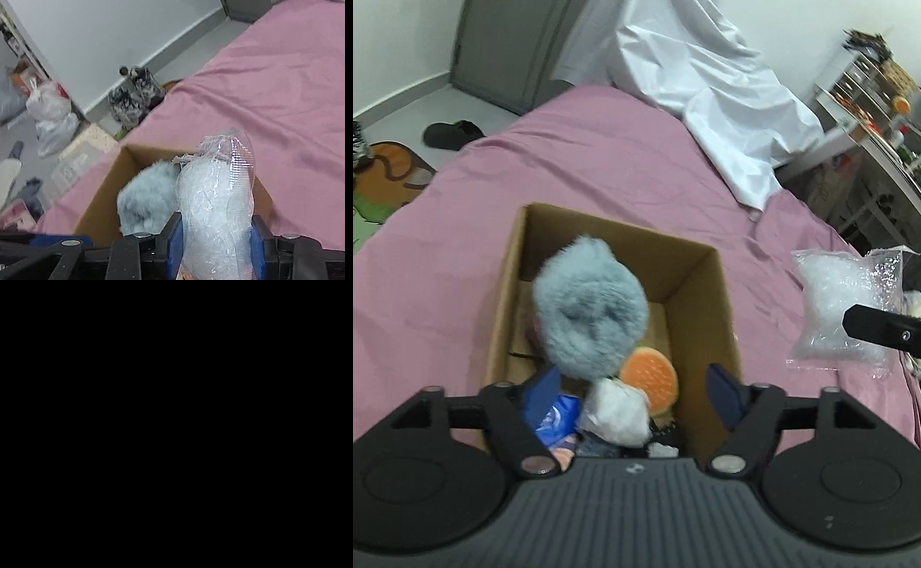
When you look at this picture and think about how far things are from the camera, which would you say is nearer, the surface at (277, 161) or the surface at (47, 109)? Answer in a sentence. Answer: It looks like the surface at (277, 161) is nearer.
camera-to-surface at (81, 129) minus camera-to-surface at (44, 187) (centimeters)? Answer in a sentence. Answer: It's 21 cm deeper.
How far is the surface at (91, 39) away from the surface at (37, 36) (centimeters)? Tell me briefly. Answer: Somewhere around 25 cm.
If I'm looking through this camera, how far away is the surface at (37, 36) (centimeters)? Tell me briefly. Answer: 128 cm, roughly.
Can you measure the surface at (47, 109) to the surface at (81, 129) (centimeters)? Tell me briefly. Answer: Somewhere around 19 cm.
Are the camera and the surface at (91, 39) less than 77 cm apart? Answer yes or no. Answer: no
